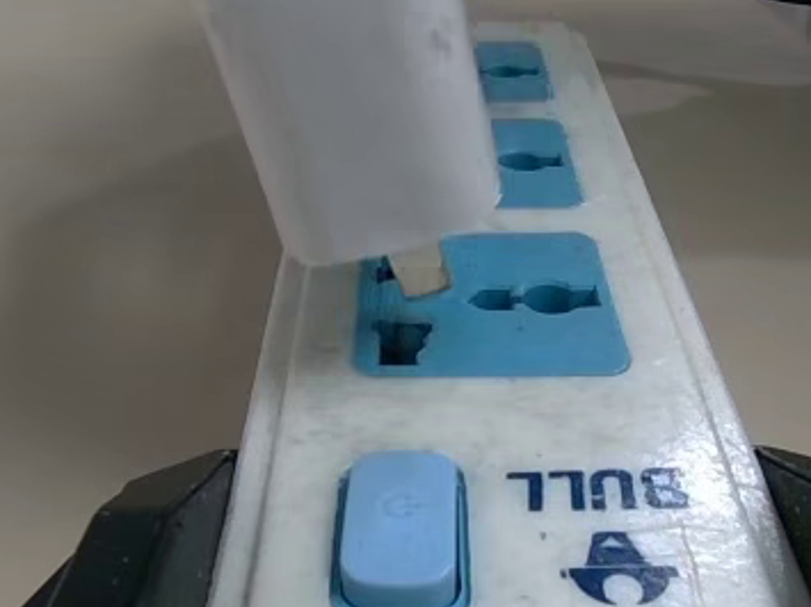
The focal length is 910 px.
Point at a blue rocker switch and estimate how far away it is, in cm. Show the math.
Location: (398, 532)
Endpoints: (336, 535), (462, 535)
Size in pixels = 462 - 336 = 126 px
Physical size: about 1.2 cm
Depth = focal length * physical size / size in pixels = 910 * 1.2 / 126 = 8.7 cm
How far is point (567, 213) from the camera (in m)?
0.14
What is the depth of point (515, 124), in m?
0.16
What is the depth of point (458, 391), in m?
0.10
